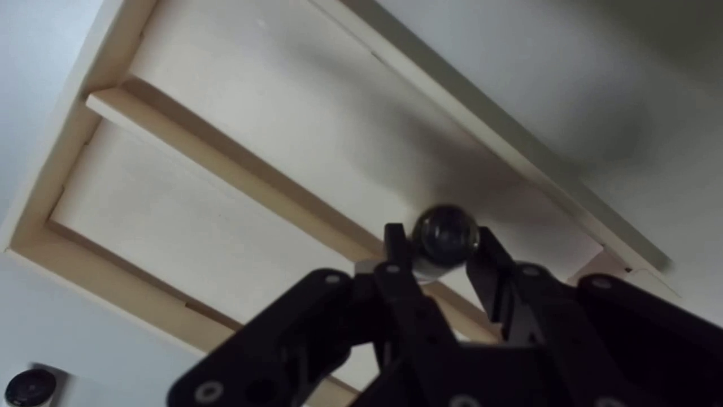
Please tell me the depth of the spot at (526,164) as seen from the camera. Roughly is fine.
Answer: 20 centimetres.
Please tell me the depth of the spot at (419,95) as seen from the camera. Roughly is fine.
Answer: 19 centimetres.
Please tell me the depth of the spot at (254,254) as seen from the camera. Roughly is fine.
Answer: 23 centimetres.
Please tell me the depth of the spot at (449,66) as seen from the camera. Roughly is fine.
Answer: 19 centimetres.
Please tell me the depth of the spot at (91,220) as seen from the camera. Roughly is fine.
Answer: 22 centimetres.
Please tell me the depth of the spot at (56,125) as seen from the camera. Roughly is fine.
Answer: 17 centimetres.
